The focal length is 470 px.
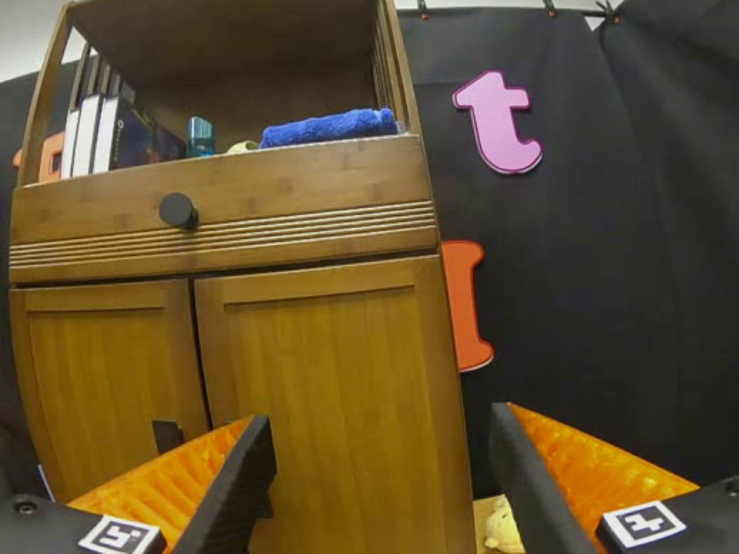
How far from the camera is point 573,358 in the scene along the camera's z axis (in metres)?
0.911

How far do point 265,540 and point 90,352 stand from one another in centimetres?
35.0

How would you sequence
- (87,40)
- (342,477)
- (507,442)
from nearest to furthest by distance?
(507,442) < (342,477) < (87,40)

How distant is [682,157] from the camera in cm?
86.6

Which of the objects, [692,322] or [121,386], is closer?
[121,386]

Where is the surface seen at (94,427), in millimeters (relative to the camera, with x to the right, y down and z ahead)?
(-357, 239, 497)

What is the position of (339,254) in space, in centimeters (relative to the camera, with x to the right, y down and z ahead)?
(-3.3, -2.8, 50.9)

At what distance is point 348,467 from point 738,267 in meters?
0.891

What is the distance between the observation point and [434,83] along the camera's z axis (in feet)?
3.210

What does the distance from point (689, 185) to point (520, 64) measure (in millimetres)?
546

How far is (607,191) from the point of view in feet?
3.083

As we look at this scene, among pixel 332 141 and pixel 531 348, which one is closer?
pixel 332 141

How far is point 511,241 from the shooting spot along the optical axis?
936mm

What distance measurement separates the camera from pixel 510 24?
40.50 inches

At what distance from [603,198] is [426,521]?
84.4 centimetres

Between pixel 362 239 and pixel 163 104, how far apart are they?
773mm

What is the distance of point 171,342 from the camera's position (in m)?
0.501

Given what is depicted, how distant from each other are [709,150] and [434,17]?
81.9 cm

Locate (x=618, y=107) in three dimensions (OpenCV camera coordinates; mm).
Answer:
(642, -469, 966)

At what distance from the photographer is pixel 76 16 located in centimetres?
64.3

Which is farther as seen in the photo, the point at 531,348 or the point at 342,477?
the point at 531,348

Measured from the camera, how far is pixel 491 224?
0.939 meters

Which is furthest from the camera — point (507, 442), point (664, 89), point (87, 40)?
point (664, 89)
